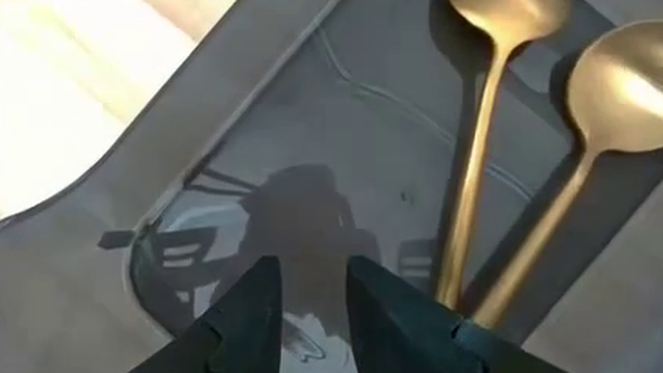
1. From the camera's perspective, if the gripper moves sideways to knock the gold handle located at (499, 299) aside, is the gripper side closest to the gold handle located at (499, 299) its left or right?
right
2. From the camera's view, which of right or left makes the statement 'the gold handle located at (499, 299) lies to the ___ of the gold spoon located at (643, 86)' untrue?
right
